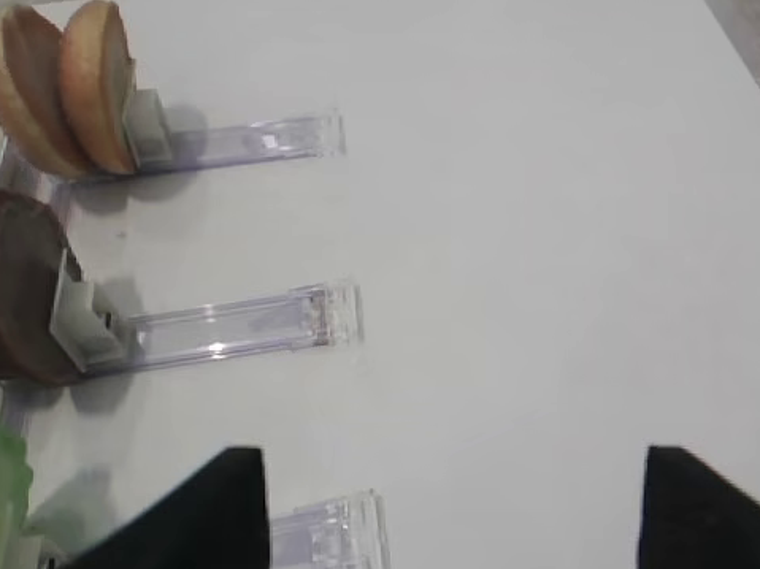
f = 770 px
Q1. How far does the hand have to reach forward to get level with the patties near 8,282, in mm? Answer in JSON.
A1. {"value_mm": 217}

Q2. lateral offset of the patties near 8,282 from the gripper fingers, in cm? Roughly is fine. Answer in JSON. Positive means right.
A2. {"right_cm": -19}

